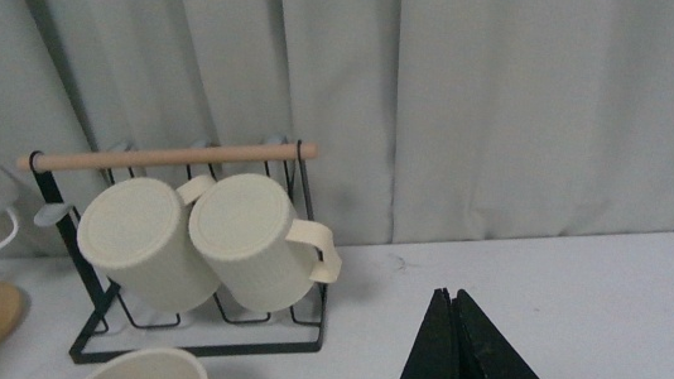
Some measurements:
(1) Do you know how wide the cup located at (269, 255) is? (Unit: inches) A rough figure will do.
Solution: 3 inches
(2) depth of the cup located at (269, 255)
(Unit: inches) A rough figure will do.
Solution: 14 inches
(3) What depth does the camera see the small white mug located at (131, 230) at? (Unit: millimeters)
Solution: 356 millimeters
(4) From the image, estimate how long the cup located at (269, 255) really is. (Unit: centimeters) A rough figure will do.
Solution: 12 centimeters
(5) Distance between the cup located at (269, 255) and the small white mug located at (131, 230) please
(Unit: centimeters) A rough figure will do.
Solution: 10 centimeters
